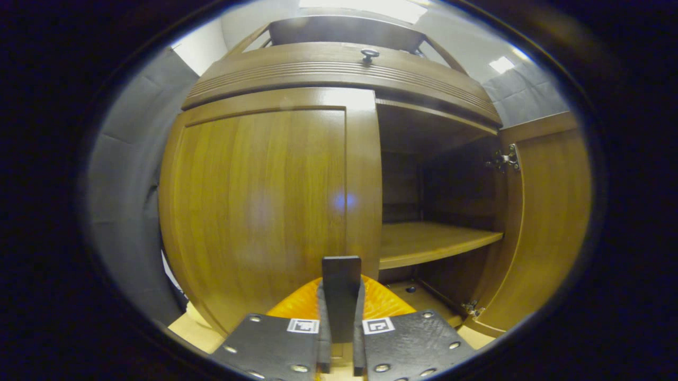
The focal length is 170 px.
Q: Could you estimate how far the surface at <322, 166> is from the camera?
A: The surface at <322, 166> sits 161 mm from the camera.
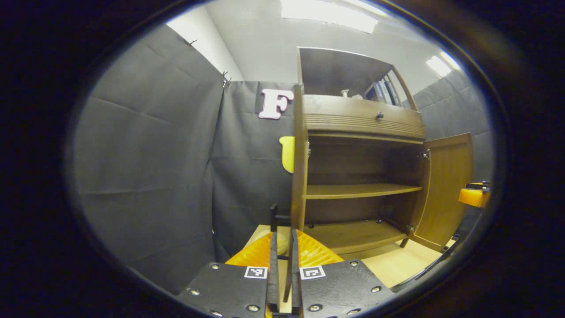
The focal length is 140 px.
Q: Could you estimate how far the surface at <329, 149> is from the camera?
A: The surface at <329, 149> sits 786 mm from the camera.
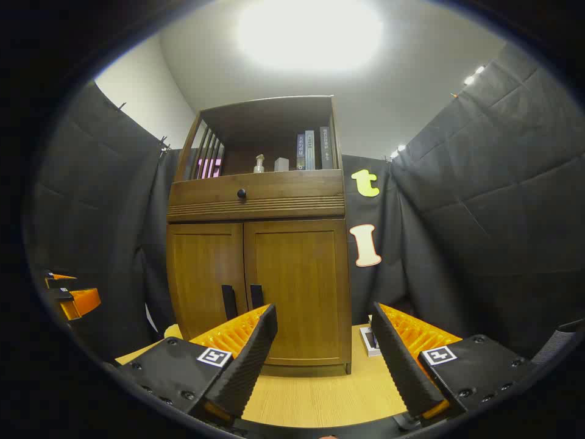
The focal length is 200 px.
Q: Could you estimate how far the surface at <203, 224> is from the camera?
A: The surface at <203, 224> sits 532 mm from the camera.
